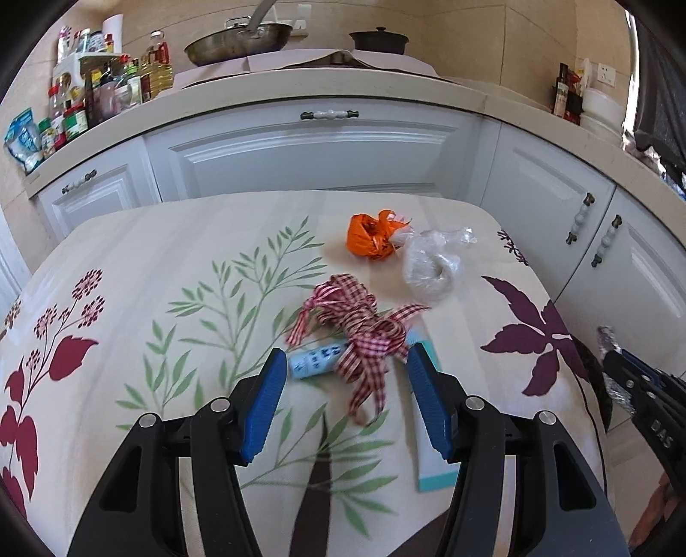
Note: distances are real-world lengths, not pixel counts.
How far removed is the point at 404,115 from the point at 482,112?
0.740 ft

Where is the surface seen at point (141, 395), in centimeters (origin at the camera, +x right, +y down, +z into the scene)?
(-13.7, 7.2, 12.4)

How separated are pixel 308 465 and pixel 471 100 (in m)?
0.724

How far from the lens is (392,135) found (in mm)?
517

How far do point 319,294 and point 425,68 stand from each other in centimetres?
75.2

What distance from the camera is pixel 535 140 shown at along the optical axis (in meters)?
0.398

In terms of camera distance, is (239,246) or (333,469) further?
(239,246)

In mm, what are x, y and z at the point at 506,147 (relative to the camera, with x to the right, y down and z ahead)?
(393, -347, 492)

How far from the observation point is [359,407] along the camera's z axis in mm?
135

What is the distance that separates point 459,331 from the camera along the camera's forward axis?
17.4cm

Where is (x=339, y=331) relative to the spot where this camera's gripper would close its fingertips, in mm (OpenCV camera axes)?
(-4, -6, 42)

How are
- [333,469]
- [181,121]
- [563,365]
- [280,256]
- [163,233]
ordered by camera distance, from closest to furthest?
1. [333,469]
2. [563,365]
3. [280,256]
4. [163,233]
5. [181,121]

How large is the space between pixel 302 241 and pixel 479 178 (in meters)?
0.615

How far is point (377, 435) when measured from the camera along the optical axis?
124mm

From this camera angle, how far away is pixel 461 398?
7.3cm

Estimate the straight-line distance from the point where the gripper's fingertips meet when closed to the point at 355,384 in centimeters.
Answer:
1.6

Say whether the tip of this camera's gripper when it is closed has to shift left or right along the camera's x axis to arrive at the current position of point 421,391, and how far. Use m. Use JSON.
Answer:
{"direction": "right", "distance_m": 0.028}

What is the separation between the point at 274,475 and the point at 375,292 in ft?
0.473

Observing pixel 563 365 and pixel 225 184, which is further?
pixel 225 184

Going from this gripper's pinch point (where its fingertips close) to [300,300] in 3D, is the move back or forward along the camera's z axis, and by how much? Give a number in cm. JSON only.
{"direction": "forward", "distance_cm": 6.2}

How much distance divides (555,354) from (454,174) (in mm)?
617

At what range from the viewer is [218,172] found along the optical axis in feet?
1.531

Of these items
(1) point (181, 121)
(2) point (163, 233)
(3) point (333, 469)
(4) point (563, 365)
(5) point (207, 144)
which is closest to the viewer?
(3) point (333, 469)

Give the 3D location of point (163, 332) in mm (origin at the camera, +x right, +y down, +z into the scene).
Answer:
(-138, 34, 162)

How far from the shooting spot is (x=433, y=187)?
65.0cm

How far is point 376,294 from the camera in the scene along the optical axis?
7.79 inches
